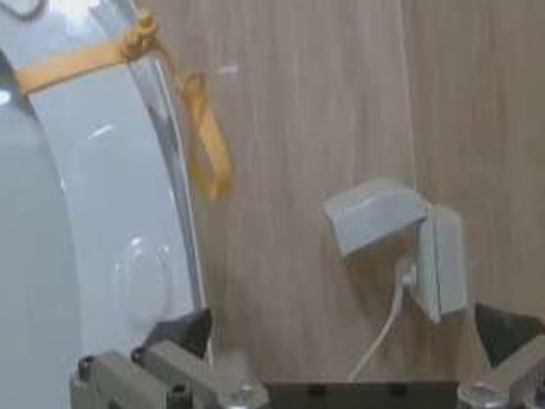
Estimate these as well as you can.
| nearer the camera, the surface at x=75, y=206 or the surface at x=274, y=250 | surface at x=75, y=206 |
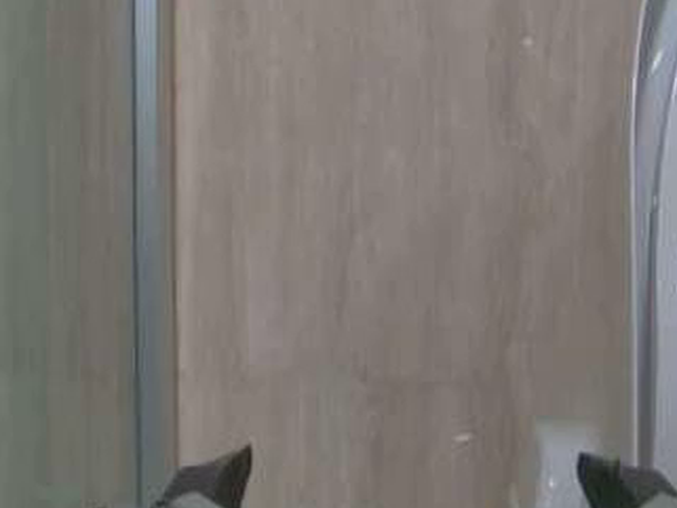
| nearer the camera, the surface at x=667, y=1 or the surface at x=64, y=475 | surface at x=667, y=1 |
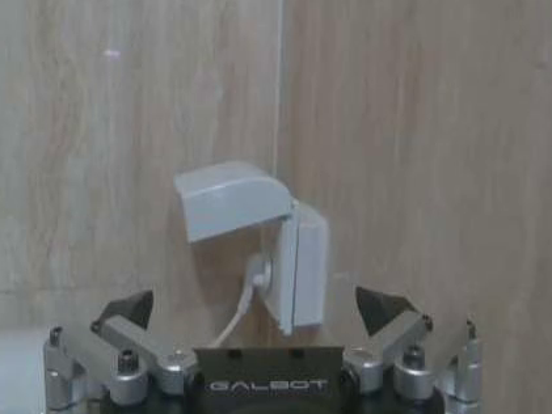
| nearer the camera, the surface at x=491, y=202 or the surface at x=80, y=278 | surface at x=491, y=202 |
